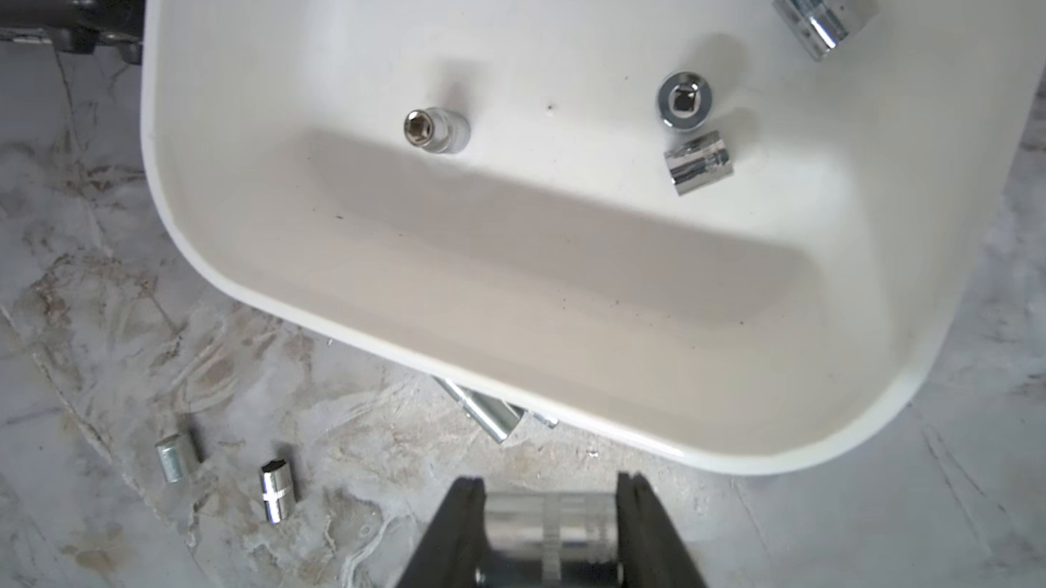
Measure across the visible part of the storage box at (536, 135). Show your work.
Physical size ≈ 24.8 cm
Edge pixels: (141, 135), (1021, 135)
Size in pixels = 1021 − 141 = 880 px
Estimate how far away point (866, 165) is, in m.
0.16
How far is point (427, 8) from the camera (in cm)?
20.1
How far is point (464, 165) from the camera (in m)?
0.21
